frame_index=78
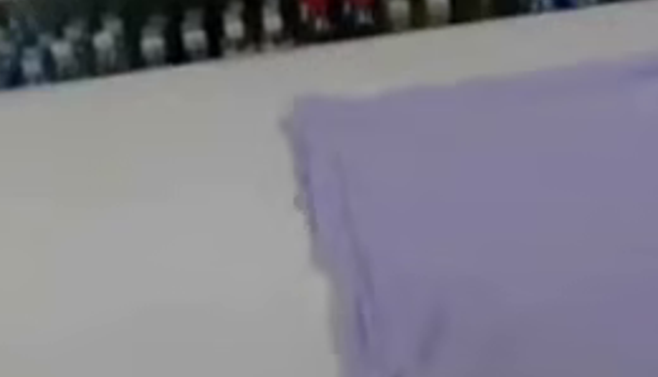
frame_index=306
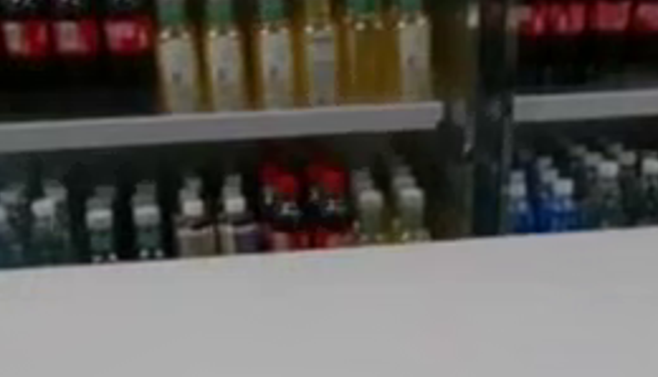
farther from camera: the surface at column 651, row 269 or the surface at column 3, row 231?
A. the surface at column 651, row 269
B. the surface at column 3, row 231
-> B
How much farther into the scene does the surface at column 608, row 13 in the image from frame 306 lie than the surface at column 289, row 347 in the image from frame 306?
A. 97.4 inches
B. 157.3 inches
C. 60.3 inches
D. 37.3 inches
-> D
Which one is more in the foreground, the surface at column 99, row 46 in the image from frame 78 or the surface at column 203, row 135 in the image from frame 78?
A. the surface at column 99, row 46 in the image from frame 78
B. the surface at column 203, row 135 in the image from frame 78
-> B
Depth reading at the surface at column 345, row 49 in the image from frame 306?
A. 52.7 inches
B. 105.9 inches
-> A
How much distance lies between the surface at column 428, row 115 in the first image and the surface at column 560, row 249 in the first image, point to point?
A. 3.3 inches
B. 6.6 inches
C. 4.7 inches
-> B
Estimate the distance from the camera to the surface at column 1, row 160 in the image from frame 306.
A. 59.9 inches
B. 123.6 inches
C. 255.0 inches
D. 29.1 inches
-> A
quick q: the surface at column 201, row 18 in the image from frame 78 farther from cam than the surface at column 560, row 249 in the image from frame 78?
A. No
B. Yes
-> B
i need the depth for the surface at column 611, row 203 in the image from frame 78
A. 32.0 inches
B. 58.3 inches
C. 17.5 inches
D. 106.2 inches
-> C
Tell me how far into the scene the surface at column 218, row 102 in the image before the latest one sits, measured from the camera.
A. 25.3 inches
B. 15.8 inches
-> A
